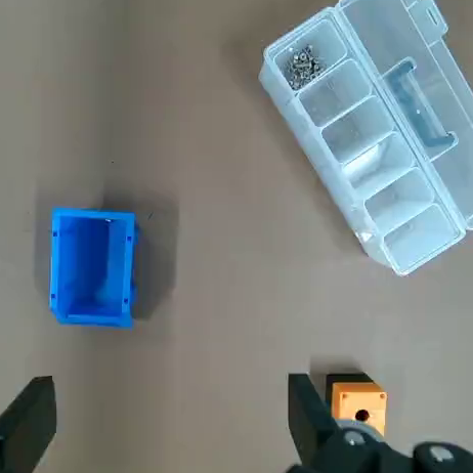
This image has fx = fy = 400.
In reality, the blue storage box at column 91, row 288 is 0.112 m wide.
